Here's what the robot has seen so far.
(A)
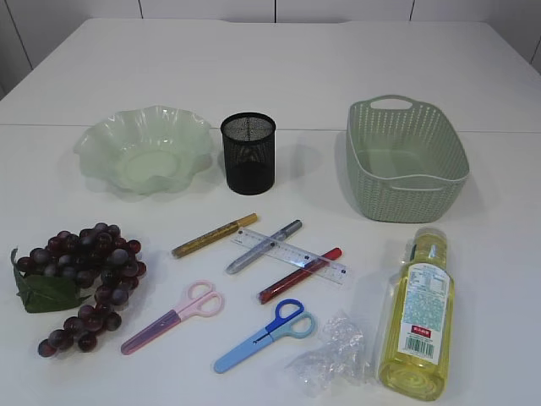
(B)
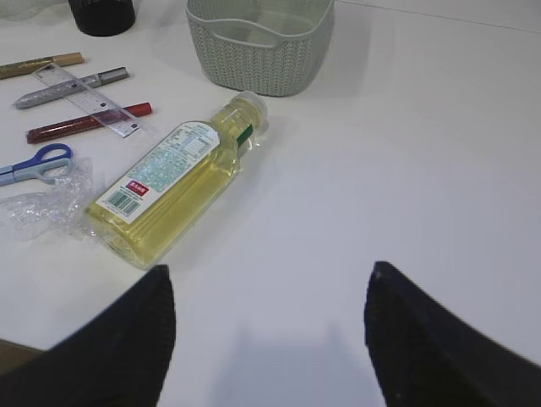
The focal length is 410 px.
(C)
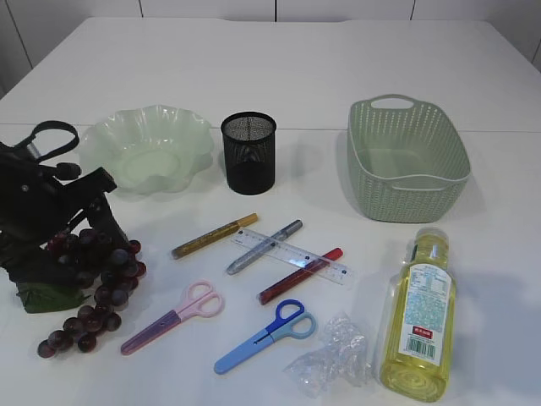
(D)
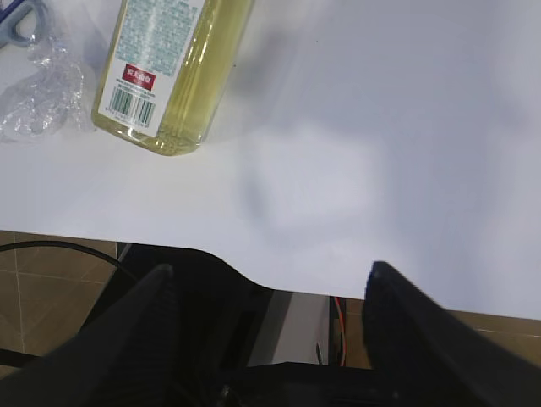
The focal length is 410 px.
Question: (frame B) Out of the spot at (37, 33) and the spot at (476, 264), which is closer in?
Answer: The spot at (476, 264) is closest.

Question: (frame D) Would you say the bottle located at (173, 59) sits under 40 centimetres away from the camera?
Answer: yes

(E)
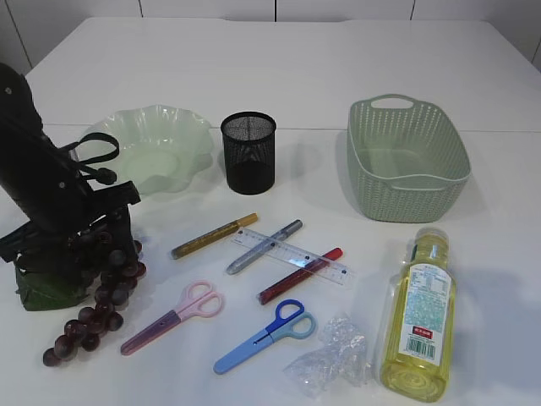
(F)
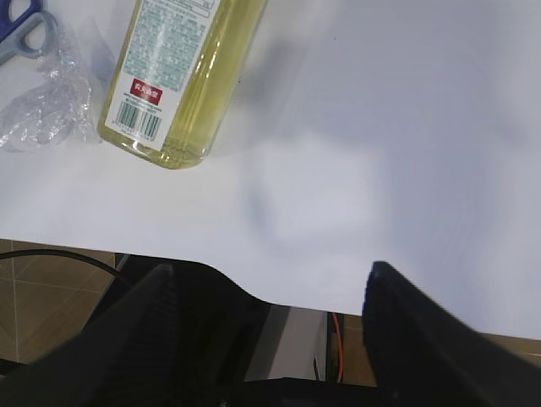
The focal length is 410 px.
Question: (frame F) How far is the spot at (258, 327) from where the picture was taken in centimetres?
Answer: Depth: 72.6 centimetres.

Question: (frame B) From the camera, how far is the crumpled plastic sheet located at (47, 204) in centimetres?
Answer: Somewhere near 36.6 centimetres.

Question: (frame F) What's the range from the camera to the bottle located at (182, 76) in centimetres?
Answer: I'd say 22.9 centimetres.

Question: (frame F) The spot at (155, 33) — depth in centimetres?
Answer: Approximately 22.7 centimetres.

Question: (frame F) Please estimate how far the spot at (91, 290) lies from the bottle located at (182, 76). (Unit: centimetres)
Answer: Somewhere around 116.3 centimetres.

